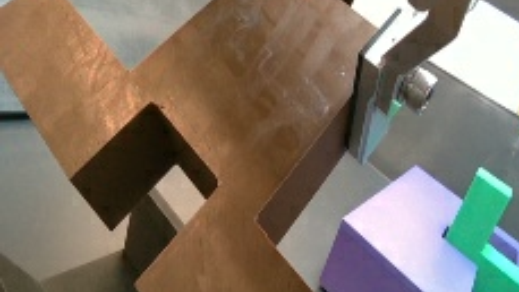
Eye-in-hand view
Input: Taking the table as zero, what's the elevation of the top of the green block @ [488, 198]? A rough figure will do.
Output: 10cm
